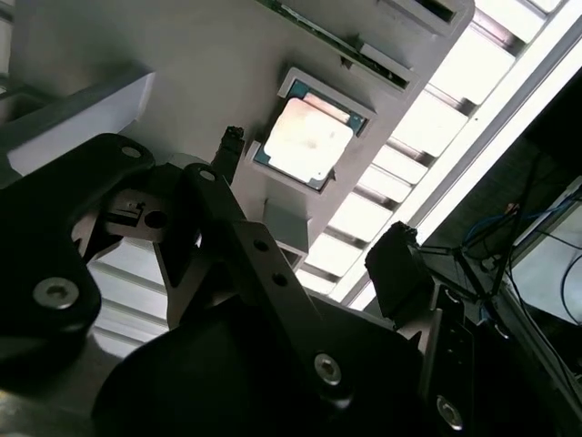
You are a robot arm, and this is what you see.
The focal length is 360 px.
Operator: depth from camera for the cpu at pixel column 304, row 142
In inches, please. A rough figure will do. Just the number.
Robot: 8
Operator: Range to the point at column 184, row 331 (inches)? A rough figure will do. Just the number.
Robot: 3
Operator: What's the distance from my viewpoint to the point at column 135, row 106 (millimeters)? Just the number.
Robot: 206
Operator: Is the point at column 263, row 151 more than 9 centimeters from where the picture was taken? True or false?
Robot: True
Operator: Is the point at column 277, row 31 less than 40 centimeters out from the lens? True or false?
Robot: True
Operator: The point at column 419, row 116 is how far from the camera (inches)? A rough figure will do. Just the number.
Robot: 9
